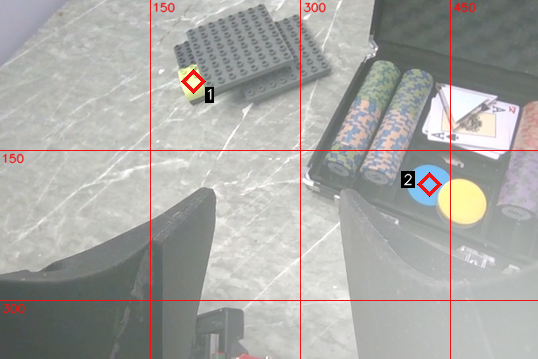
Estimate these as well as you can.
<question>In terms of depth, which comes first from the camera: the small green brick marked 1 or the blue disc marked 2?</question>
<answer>the blue disc</answer>
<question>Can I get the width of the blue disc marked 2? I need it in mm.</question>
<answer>37 mm</answer>
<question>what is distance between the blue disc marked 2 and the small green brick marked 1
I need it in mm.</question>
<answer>352 mm</answer>
